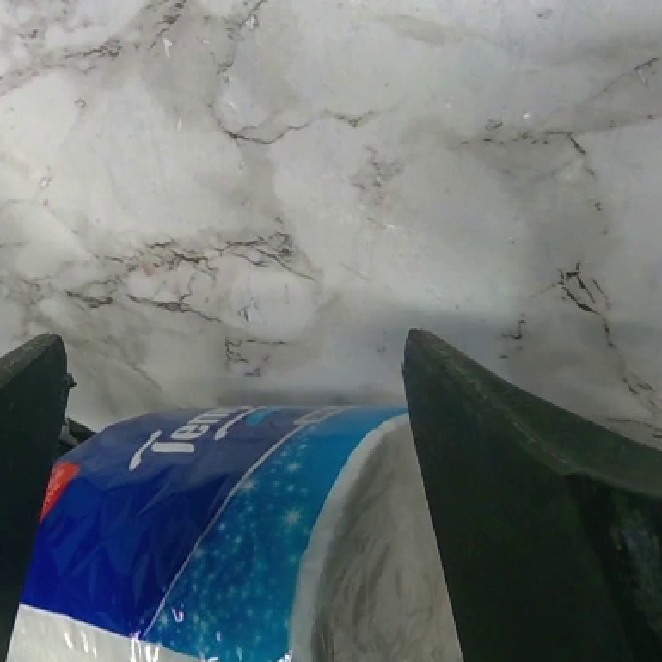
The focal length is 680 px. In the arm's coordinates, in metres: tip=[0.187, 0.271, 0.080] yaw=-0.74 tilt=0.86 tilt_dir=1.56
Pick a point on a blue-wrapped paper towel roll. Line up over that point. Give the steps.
Blue-wrapped paper towel roll: at (239, 537)
Where the gripper would land: (377, 275)
Gap right in the picture: about 0.016 m, after correcting for the viewing angle (in raw pixels, the point is left of the landing spot)
Gap up in the picture: about -0.032 m
Picture right, in the arm's axes = (cos(yaw), sin(yaw)) = (cos(-0.74), sin(-0.74)) = (0.738, -0.674)
Picture up, in the arm's axes = (-sin(yaw), cos(yaw)) = (0.674, 0.738)
Move = gap right * picture right + gap up * picture up = 0.016 * (0.738, -0.674) + (-0.032) * (0.674, 0.738) = (-0.010, -0.034) m
Goal = tip + move = (0.187, 0.271) + (-0.010, -0.034) = (0.177, 0.237) m
Distance to move = sqrt((-0.010)^2 + (-0.034)^2) = 0.035 m
Lined up to begin with (within 0.02 m)? 0.035 >= 0.02, so no
